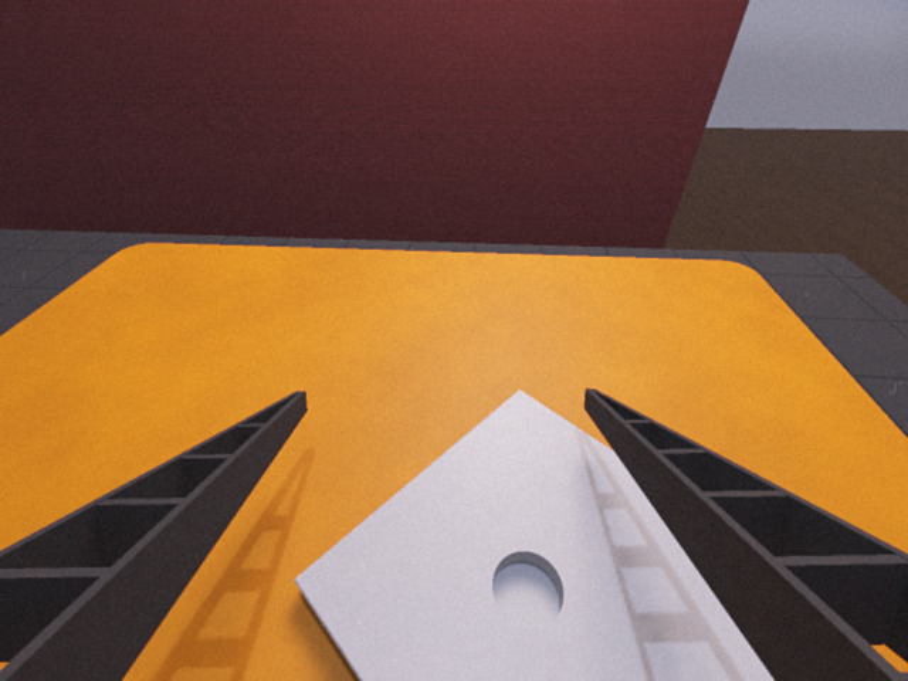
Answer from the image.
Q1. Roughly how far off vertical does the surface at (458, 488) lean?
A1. around 90°

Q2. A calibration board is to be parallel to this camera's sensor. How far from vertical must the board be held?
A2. around 40°

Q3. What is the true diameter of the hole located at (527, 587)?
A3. around 0.02 meters

